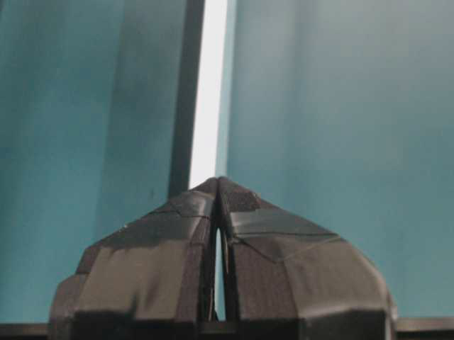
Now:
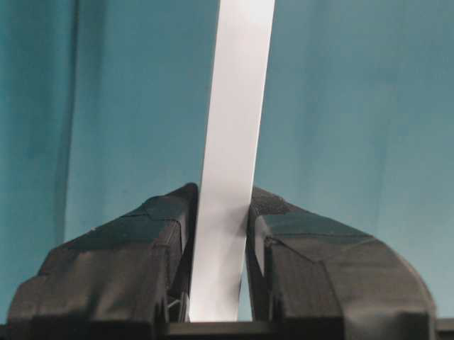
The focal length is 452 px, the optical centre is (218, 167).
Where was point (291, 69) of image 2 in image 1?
[266, 127]
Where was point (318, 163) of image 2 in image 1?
hidden
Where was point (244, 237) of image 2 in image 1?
moved
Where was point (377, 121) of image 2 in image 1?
[390, 193]
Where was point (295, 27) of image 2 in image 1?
[267, 76]
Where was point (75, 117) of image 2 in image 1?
out of view
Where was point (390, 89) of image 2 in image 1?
[401, 150]
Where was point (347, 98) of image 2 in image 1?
[345, 163]
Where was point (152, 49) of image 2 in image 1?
[73, 106]
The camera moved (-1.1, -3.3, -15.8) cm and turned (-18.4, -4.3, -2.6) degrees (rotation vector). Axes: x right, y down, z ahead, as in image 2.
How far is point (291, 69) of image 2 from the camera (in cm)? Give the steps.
In image 1: (266, 127)
Lens distortion: small
With the camera's turn undone = (266, 127) rotated by (18.4, 4.3, 2.6) degrees = (312, -27)
Shift in y = -27 - 69 = -96 px
Pixels from centre = -27 - 167 = -194 px
Depth = (focal length * move down - pixels from centre * move ahead) / shift = (452 * (-3.3) - (-194) * (-15.8)) / (-96) = (-1491.6 - 3065.2) / (-96) = -4556.8 / (-96) = 47.5 cm
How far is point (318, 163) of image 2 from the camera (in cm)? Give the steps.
In image 1: hidden, so can't triangulate
Depth by eye ≈ 48.7 cm
